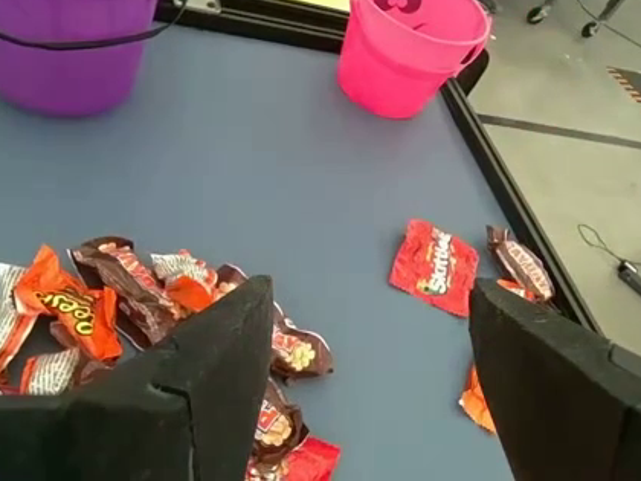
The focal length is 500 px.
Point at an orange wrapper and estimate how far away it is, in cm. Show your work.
Location: (52, 295)
Opposite edges: (26, 272), (115, 333)
Span in the image = √((115 − 26)² + (333 − 272)²) = 108 px
Actual span ≈ 5.9 cm
Distance = focal length × actual span ÷ span in the image = 500 × 5.9 ÷ 108 = 27.3 cm
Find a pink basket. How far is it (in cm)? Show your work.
Location: (391, 35)
Opposite edges: (352, 9), (455, 74)
Span in the image = √((455 − 352)² + (74 − 9)²) = 122 px
Actual span ≈ 12.1 cm
Distance = focal length × actual span ÷ span in the image = 500 × 12.1 ÷ 122 = 49.6 cm
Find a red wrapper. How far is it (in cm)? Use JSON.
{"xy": [435, 264], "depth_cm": 41.9}
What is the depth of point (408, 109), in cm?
54.4
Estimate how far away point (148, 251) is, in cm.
34.3
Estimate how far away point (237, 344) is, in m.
0.074
